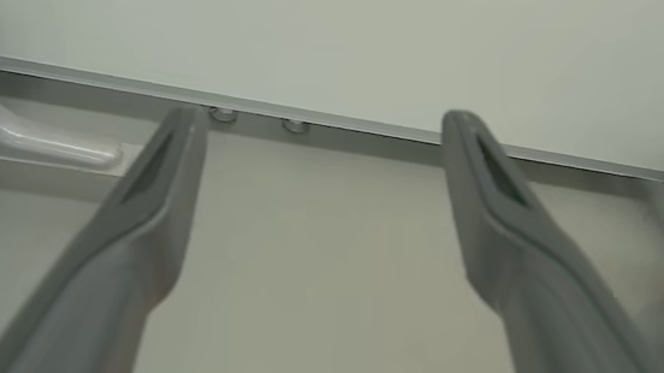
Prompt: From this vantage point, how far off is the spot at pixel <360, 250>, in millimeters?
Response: About 709 mm

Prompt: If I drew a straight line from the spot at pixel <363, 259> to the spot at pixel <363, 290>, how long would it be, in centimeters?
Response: About 4.2 cm

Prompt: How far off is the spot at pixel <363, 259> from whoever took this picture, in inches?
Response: About 27.7 in

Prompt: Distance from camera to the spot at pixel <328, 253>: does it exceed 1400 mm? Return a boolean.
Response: False

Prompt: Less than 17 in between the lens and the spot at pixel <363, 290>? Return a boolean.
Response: False

